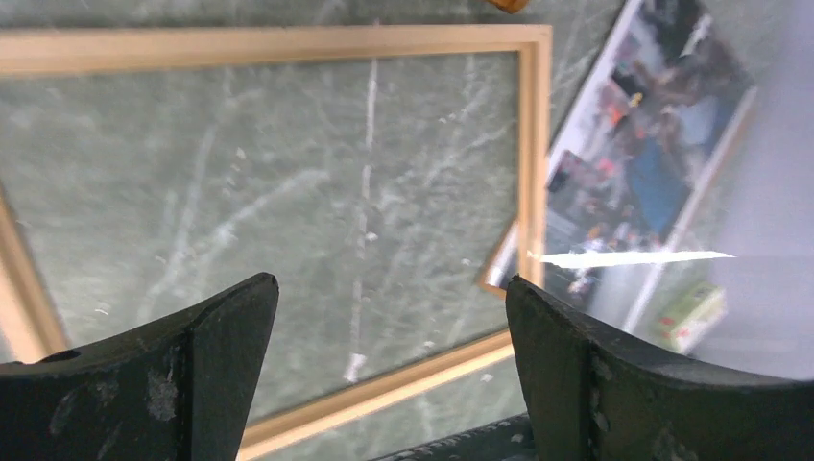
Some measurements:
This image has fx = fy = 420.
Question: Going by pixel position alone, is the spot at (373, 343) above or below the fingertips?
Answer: Below

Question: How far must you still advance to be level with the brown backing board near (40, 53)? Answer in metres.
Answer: Approx. 0.139 m

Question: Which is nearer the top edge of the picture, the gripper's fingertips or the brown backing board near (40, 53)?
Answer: The brown backing board near (40, 53)

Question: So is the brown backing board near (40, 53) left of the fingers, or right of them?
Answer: Left

